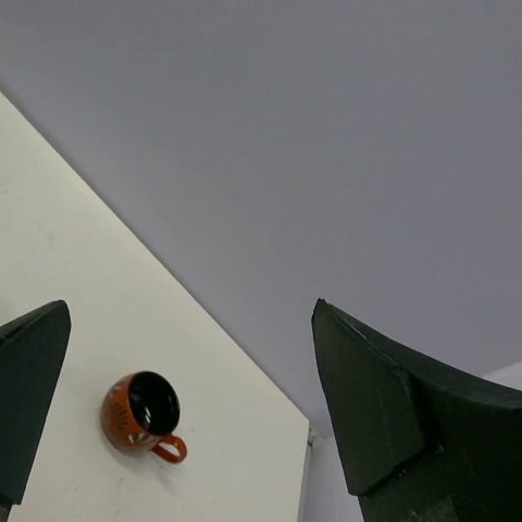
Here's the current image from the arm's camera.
How wide do my fingers need to spread to hold the dark brown-orange cup?
Options: 13 mm | 85 mm | 24 mm | 45 mm
=> 85 mm
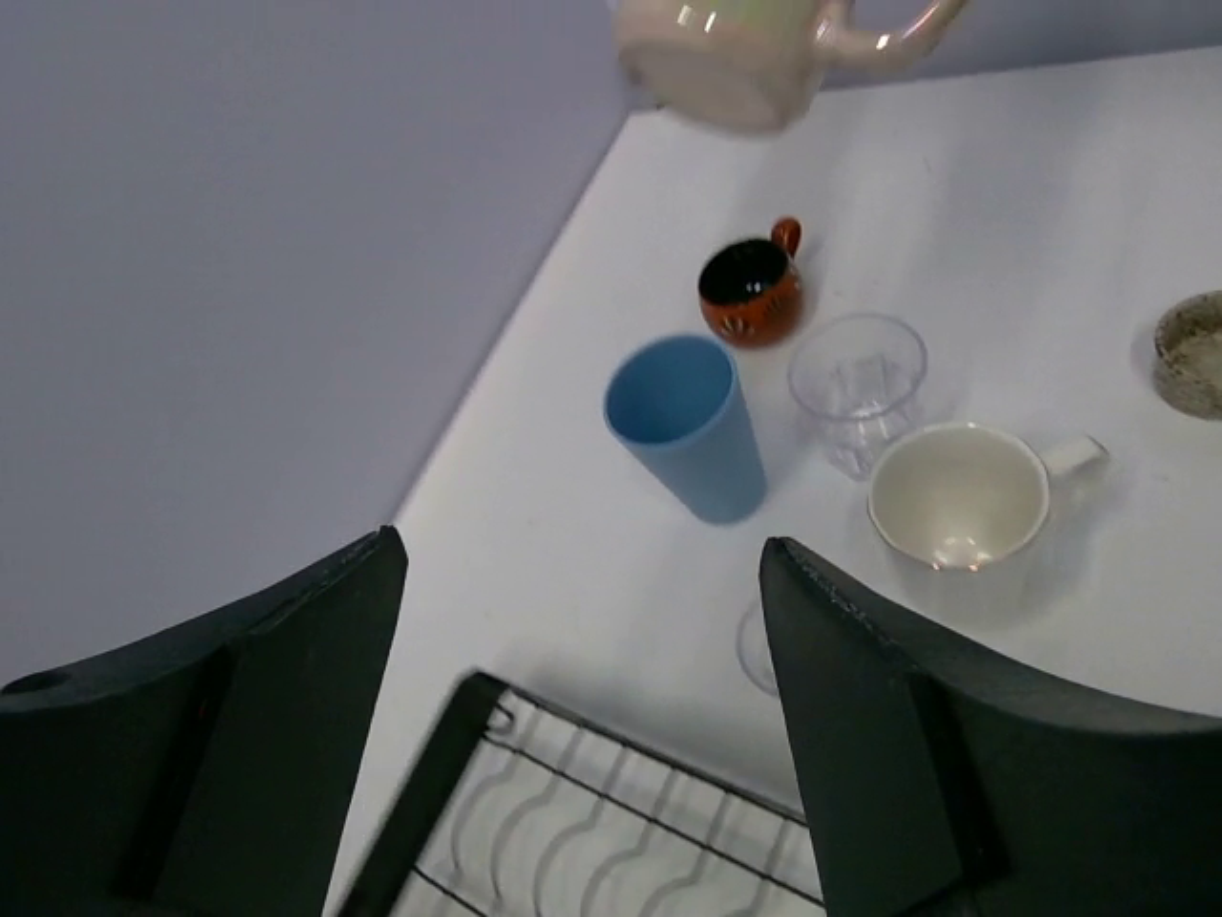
How wide do my fingers need to spread to hold the blue tumbler?
Options: 78 mm | 115 mm | 36 mm | 53 mm
=> 78 mm
